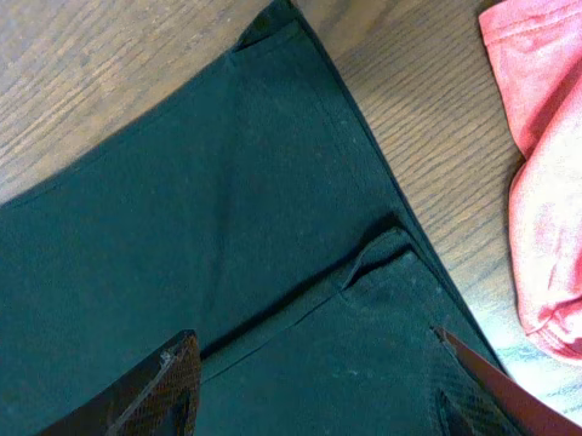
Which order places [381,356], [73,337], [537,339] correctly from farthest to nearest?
1. [73,337]
2. [381,356]
3. [537,339]

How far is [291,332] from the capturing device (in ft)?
0.84

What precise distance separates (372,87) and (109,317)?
242 mm

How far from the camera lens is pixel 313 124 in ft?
0.80

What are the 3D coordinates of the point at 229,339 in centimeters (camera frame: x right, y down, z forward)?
(-4.1, 8.2, 26.8)

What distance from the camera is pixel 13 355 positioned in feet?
1.03

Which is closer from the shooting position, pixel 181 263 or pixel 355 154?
pixel 355 154

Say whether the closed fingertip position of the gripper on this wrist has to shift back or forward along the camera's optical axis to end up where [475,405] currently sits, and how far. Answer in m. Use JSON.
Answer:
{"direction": "back", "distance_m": 0.029}

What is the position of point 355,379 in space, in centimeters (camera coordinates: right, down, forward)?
(4.1, 10.3, 24.8)

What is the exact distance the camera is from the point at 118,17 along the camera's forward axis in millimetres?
269

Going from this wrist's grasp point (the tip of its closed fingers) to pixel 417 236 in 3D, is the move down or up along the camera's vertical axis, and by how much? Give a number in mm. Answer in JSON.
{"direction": "up", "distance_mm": 23}

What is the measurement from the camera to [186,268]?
10.71 inches

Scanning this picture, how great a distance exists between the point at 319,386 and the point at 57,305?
203mm

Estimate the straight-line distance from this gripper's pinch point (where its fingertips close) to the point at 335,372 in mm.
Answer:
171

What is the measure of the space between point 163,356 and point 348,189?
0.589ft

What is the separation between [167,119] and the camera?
0.874 ft

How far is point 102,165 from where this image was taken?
0.28 m

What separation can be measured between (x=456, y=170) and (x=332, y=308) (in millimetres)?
113

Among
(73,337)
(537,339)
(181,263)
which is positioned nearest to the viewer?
(537,339)

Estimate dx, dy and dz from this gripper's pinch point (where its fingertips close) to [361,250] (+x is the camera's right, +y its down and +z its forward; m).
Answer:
(0.040, -0.015, 0.147)

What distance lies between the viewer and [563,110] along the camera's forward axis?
19.2 centimetres

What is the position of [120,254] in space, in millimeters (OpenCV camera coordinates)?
(-120, 26, 284)

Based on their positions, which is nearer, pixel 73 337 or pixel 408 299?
pixel 408 299

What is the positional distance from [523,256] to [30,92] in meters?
0.35

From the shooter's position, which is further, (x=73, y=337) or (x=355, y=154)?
(x=73, y=337)

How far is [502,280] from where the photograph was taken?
223 millimetres

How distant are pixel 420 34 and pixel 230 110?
12.4 centimetres
